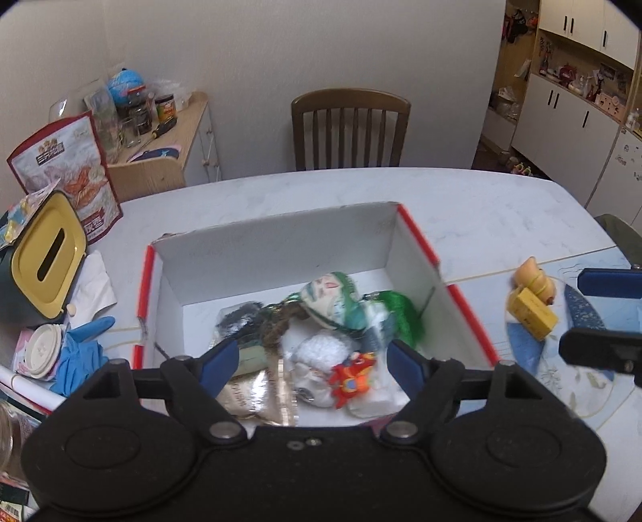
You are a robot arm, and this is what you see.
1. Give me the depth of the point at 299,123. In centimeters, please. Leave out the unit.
95
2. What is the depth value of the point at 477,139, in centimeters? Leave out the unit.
126
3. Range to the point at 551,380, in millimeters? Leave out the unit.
277
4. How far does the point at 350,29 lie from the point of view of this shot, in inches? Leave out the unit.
32
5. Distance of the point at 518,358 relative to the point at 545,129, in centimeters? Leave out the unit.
250
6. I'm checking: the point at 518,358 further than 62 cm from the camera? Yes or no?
no
